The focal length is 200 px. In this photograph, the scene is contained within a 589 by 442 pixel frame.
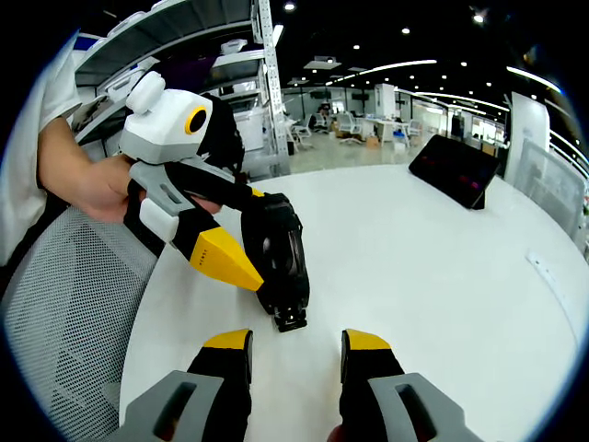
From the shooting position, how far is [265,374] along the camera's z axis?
121 millimetres

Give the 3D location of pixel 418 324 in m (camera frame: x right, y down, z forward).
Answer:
(0.109, 0.081, 0.137)

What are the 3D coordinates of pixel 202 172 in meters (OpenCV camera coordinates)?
(-0.093, -0.061, 0.169)

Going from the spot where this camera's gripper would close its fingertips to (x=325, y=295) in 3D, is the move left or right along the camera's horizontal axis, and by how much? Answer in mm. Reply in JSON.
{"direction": "right", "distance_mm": 23}

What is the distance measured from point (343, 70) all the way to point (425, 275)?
608.8 cm

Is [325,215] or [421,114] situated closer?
[325,215]

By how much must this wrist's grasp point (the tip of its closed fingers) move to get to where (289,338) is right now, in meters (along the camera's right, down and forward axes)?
(-0.010, 0.025, 0.022)

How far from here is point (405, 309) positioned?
0.152m

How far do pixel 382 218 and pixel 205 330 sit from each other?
0.903 feet

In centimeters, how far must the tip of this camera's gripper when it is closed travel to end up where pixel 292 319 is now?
2.7

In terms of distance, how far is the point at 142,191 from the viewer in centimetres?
10.9

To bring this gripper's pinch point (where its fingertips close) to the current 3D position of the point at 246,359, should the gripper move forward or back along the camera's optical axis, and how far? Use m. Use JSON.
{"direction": "back", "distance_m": 0.050}

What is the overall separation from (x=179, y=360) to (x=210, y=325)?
0.163ft

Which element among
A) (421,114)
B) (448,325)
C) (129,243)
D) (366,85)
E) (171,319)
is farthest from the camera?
(366,85)

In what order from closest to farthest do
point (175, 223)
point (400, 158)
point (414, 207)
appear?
point (175, 223), point (414, 207), point (400, 158)

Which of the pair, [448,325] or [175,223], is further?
[448,325]

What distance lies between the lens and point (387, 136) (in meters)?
3.827

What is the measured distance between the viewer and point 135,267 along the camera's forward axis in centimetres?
21.6

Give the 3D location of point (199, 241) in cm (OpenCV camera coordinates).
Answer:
(-6.0, 0.4, 10.9)

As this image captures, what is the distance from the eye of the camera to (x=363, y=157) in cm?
315.4

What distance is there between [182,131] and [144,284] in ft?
0.764

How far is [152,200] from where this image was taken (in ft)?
0.323

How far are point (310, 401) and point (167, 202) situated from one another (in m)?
0.168

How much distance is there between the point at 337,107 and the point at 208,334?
597.2cm

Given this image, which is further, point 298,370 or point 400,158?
point 400,158

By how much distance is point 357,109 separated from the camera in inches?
180.90

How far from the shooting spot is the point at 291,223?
6.13 inches
